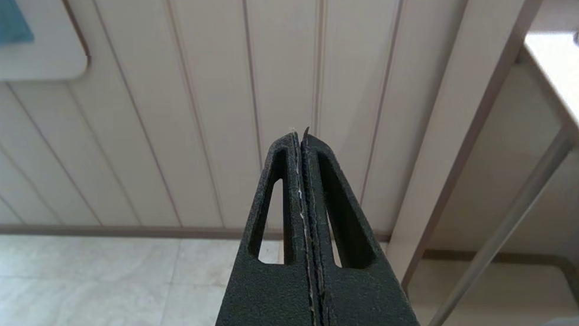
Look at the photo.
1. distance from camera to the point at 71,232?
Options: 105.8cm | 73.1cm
105.8cm
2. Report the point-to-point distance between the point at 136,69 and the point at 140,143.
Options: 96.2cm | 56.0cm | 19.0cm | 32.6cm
19.0cm
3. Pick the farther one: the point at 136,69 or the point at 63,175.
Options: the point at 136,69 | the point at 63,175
the point at 63,175
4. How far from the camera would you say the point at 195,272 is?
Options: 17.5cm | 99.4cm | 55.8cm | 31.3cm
99.4cm
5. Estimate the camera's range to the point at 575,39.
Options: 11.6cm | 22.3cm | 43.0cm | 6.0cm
43.0cm
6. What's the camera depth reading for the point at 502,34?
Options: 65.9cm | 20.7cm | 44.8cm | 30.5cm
44.8cm
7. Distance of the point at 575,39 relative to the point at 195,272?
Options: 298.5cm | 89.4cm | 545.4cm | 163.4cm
89.4cm
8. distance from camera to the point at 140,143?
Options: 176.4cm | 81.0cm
81.0cm
